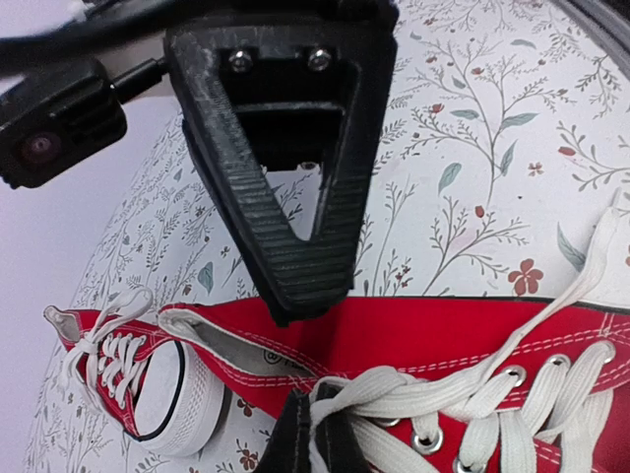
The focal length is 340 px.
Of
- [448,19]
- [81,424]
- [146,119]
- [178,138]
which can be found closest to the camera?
[81,424]

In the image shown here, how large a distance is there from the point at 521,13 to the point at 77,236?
0.688 metres

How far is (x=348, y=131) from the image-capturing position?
86 millimetres

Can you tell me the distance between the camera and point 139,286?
1.083 ft

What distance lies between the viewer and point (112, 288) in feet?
1.212

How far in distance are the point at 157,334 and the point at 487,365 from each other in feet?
0.633

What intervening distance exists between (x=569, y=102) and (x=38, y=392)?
0.702 meters

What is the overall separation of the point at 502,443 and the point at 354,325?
0.249 ft

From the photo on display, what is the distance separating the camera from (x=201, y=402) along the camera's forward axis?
0.507 feet

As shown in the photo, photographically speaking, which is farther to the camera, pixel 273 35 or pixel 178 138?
pixel 178 138

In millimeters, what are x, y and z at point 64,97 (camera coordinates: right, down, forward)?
(-75, -41, 77)

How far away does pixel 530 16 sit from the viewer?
0.239 m

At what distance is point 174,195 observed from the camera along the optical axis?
406 mm

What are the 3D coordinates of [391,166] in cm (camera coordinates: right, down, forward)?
(5.6, -4.6, 22.8)

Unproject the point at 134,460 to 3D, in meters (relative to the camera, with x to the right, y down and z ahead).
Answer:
(-0.140, 0.180, 0.197)

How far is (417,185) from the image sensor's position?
0.206 m

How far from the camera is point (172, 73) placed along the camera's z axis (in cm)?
8.1

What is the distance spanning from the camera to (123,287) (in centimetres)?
35.3

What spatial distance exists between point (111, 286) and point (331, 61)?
16.06 inches

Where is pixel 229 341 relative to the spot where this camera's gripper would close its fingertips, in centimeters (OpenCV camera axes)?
(-3.9, -0.1, 5.4)

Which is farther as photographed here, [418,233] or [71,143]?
[418,233]

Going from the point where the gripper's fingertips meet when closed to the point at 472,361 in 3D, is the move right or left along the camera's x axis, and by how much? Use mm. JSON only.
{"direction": "right", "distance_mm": 55}

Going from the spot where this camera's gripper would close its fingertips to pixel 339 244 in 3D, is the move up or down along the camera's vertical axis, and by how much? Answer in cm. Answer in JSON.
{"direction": "up", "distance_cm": 4.9}

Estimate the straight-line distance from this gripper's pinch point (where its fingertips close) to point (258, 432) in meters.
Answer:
0.101

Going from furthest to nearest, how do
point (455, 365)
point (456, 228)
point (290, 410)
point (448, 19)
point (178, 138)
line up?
point (178, 138) → point (448, 19) → point (456, 228) → point (455, 365) → point (290, 410)

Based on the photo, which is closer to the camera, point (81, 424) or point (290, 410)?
point (290, 410)

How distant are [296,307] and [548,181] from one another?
163 millimetres
